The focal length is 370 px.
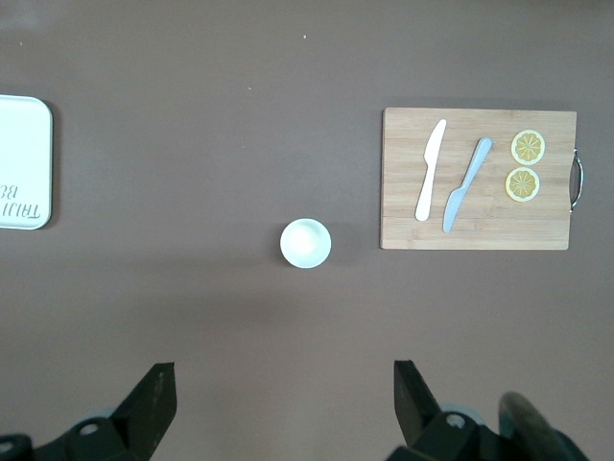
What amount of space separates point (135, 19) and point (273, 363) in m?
0.63

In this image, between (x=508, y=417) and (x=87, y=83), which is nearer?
(x=508, y=417)

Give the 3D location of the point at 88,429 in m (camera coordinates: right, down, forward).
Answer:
(-0.061, 0.055, 0.102)

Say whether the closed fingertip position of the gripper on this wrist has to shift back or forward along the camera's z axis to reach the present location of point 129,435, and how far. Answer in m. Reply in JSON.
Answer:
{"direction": "back", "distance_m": 0.051}

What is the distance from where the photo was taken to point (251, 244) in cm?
64.4

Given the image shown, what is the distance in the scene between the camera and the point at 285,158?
24.99 inches

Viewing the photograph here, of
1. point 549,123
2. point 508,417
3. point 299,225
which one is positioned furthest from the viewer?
point 549,123

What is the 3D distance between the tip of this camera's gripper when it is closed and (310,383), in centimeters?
54.4

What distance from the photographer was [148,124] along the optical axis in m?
0.62

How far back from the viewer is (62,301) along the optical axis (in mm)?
644

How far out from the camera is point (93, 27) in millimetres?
612

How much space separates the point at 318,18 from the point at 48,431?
86.4 centimetres

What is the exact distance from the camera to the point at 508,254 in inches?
25.73

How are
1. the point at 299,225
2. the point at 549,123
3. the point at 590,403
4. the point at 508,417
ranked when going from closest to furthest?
1. the point at 508,417
2. the point at 299,225
3. the point at 549,123
4. the point at 590,403

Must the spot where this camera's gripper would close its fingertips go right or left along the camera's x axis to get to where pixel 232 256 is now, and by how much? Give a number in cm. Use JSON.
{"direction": "left", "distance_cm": 12.2}

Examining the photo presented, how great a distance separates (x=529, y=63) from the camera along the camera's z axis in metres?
0.63

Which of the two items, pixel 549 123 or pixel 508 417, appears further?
pixel 549 123

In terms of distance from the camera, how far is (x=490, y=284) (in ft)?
2.16

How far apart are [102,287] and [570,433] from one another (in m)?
0.89

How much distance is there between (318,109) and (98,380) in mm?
614

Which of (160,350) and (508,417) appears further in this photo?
(160,350)

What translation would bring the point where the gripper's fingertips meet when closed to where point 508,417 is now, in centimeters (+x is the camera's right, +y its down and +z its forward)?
(8.9, 1.2, -2.1)

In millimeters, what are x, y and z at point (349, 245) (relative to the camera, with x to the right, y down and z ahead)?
(70, 23, 648)

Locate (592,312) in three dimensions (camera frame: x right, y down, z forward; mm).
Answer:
(512, 146, 665)

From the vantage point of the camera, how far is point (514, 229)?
2.095ft

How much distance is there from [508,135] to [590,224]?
22.1 centimetres

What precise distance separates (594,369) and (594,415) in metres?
0.09
